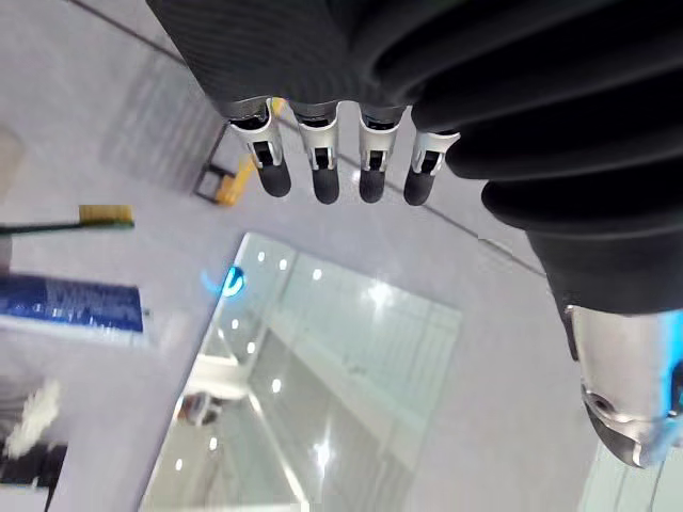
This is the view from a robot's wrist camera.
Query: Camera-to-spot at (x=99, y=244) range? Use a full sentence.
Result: The range from the camera to the spot at (x=99, y=244) is 41.4 cm.
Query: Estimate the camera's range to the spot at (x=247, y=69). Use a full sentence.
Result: Seen from the camera, the spot at (x=247, y=69) lies at a depth of 8.0 cm.
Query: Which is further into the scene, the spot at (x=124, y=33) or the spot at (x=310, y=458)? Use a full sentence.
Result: Out of the spot at (x=124, y=33) and the spot at (x=310, y=458), the one further from the camera is the spot at (x=310, y=458).
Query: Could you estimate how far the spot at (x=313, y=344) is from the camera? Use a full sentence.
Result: The camera is separated from the spot at (x=313, y=344) by 59.5 cm.
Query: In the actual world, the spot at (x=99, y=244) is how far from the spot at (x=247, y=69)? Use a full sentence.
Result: The distance of the spot at (x=99, y=244) from the spot at (x=247, y=69) is about 44.9 cm.
